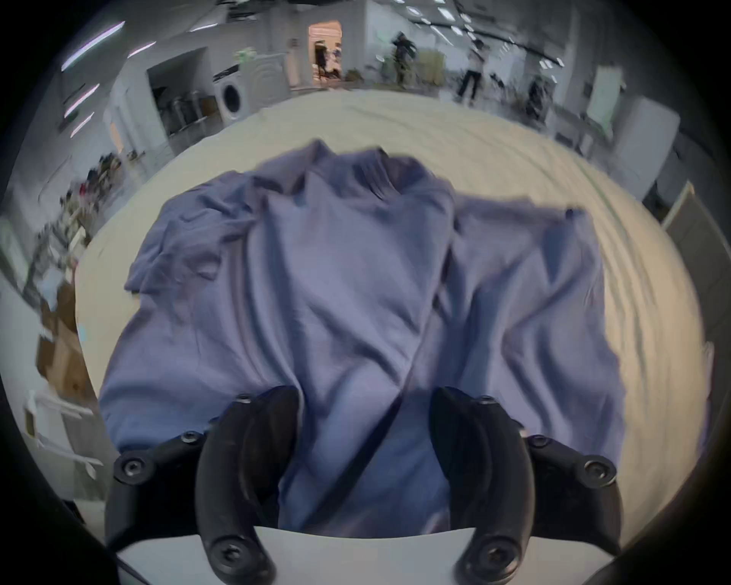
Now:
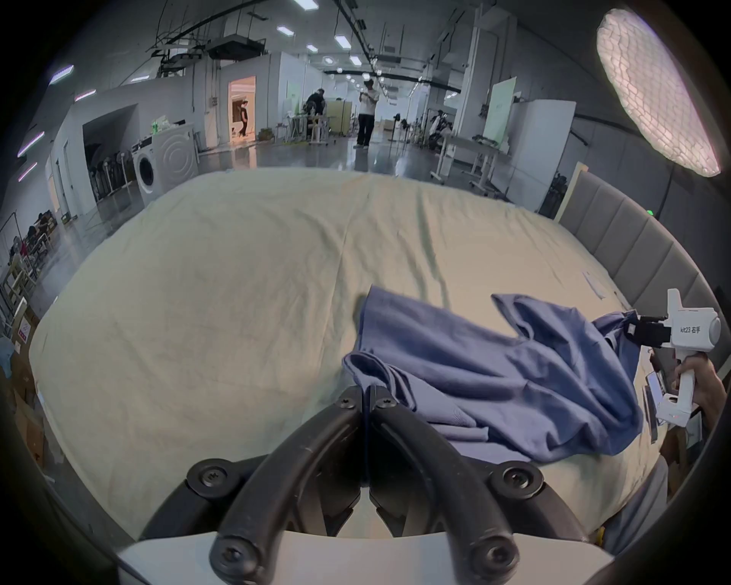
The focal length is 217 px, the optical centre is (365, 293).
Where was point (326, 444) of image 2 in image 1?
on the gripper
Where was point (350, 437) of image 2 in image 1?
on the gripper
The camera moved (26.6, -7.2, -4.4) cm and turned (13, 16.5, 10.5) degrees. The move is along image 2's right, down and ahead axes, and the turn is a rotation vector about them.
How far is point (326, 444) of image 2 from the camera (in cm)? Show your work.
Match in image 1: it moves with the camera, so can't triangulate
Depth by eye ≈ 6.2 cm
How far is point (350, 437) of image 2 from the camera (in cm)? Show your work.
Match in image 1: it moves with the camera, so can't triangulate
Depth by eye ≈ 7.5 cm
